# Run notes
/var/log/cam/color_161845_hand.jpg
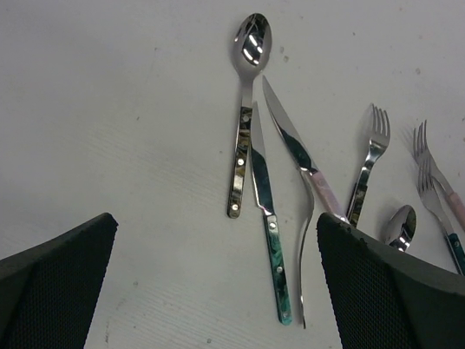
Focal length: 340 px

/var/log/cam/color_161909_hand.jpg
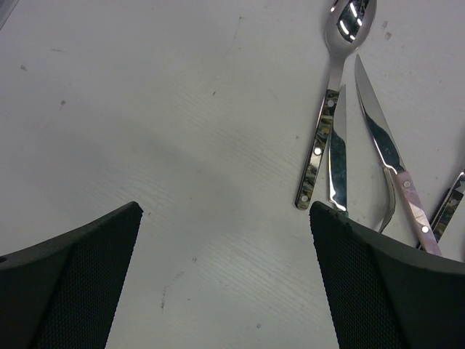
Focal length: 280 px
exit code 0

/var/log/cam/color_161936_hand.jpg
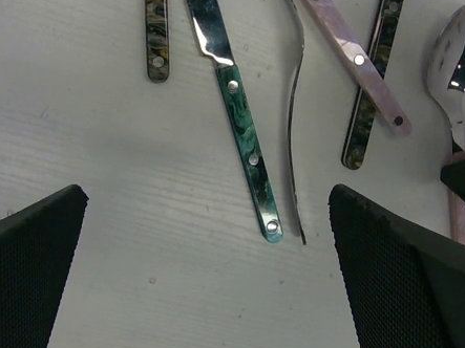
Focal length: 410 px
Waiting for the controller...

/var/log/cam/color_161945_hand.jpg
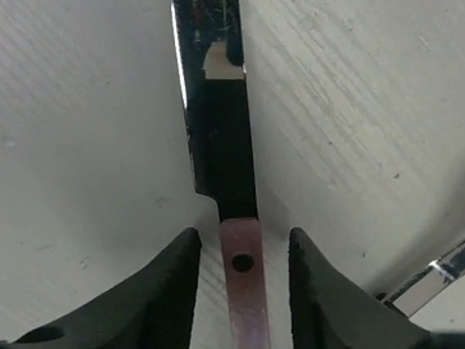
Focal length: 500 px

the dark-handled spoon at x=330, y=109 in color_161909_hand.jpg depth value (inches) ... 10
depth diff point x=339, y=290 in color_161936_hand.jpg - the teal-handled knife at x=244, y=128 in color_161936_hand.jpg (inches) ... 2
